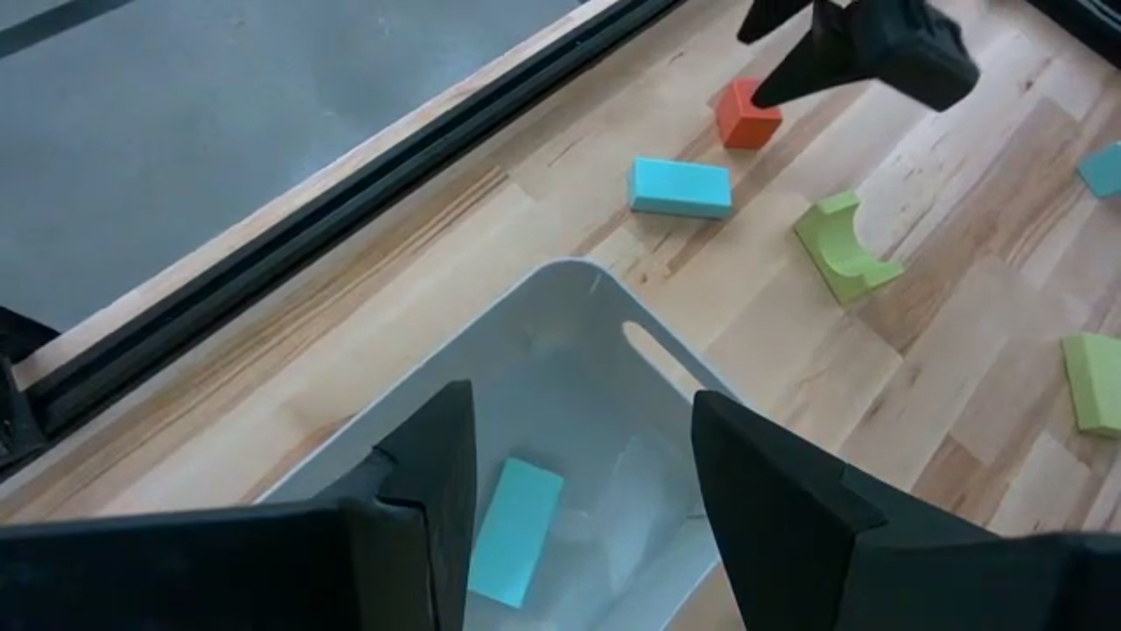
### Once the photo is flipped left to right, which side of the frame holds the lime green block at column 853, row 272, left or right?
left

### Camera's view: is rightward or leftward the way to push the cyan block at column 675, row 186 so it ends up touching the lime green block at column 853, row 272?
rightward

